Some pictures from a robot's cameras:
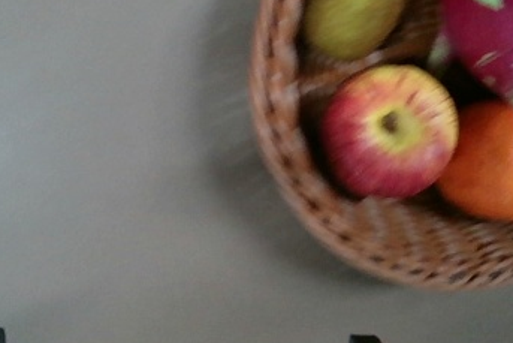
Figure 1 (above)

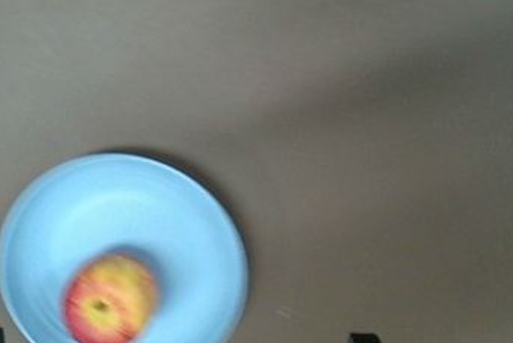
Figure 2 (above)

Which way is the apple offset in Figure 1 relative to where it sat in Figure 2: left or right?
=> right
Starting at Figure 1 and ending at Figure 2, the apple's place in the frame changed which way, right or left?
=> left
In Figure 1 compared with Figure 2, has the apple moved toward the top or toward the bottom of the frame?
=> toward the top
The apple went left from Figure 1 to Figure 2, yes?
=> yes
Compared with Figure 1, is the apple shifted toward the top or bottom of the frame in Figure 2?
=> bottom
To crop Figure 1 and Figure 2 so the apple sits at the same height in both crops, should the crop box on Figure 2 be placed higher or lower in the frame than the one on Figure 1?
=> lower
